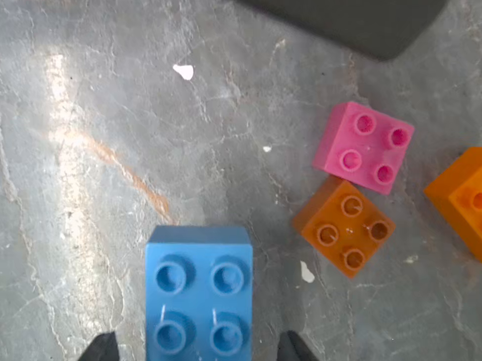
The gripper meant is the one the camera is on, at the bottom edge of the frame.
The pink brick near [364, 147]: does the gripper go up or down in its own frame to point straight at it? Up.
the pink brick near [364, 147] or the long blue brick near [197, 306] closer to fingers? The long blue brick.
